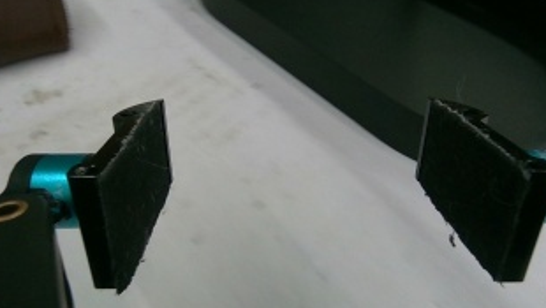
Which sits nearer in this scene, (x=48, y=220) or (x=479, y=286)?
(x=48, y=220)

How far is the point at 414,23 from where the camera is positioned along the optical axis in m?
0.270

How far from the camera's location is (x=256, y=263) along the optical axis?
0.165 m

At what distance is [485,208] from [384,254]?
0.298ft

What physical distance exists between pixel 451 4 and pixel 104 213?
0.292 meters

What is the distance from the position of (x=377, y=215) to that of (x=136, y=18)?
21.4 centimetres

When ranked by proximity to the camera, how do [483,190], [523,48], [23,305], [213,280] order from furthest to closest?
[523,48]
[213,280]
[483,190]
[23,305]

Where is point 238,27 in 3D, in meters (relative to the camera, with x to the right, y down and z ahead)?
(-0.023, -0.084, 0.251)

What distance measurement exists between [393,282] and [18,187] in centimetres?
14.1

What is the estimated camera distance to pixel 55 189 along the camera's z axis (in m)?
0.079

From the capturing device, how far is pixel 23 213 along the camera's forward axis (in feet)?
0.221

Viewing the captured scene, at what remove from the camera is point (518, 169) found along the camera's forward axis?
73mm

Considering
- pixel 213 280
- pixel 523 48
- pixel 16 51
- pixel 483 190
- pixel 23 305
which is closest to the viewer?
pixel 23 305

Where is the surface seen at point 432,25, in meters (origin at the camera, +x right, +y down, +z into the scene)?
(0.112, -0.091, 0.270)

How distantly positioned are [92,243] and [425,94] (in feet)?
0.676

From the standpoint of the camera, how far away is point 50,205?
2.85 inches

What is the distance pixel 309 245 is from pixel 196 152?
0.076 meters

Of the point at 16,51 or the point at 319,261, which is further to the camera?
the point at 16,51

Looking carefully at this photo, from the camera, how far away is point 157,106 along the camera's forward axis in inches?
4.18

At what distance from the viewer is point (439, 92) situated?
0.752ft

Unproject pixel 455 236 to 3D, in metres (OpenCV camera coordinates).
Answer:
(0.082, 0.037, 0.174)

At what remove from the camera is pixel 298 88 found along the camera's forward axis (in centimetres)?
23.0

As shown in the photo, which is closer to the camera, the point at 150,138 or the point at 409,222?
the point at 150,138
